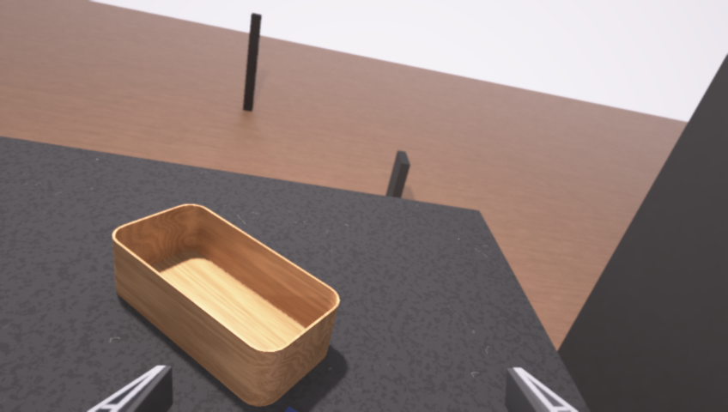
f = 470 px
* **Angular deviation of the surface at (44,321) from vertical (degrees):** 90
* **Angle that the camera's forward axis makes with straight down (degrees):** 62
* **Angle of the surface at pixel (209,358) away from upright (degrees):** 0
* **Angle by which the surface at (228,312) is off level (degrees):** 0
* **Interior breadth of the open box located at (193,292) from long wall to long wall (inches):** 3.0
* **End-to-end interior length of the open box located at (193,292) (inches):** 6.4
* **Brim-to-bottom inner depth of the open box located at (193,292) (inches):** 1.9
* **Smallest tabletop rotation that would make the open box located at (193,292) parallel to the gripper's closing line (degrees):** 35
